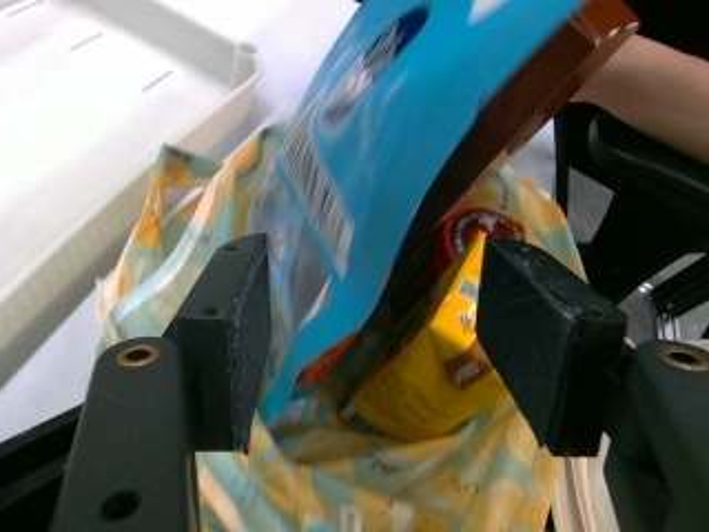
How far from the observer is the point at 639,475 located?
0.069 metres

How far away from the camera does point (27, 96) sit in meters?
0.306

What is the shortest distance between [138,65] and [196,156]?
155 mm

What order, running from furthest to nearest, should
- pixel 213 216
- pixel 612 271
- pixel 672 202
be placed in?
pixel 612 271 → pixel 672 202 → pixel 213 216

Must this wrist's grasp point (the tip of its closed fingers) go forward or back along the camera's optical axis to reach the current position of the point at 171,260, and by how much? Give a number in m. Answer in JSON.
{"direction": "forward", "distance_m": 0.066}

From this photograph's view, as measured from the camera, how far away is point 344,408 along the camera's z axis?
0.244 metres

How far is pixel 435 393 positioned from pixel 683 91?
1.177 feet

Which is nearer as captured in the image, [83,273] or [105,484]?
[105,484]

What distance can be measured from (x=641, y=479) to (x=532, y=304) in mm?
31

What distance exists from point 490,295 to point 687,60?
410 millimetres

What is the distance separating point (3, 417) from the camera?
205 millimetres

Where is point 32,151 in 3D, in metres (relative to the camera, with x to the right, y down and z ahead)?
(-0.199, -0.070, 0.284)

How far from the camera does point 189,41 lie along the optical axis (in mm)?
365

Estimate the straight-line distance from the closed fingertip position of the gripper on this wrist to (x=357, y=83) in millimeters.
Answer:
56

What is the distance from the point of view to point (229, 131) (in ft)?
1.148

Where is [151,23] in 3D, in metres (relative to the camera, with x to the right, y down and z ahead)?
(-0.159, -0.190, 0.366)

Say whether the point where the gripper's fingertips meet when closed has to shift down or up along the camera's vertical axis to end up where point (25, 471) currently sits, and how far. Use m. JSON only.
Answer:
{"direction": "down", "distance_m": 0.026}

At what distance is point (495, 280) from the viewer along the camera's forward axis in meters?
0.102

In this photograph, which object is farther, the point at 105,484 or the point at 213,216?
the point at 213,216

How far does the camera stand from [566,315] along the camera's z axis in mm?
77

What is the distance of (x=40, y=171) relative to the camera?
0.913ft

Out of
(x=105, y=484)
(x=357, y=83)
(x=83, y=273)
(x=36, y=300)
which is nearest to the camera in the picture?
(x=105, y=484)

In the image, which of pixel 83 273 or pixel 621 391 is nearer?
pixel 621 391

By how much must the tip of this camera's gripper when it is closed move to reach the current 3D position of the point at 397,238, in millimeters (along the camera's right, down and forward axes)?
(7, -9, 7)

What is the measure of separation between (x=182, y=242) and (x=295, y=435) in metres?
0.104

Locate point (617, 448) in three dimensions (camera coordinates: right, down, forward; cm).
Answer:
(4.0, 2.8, 7.4)

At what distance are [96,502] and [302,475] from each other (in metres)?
0.145
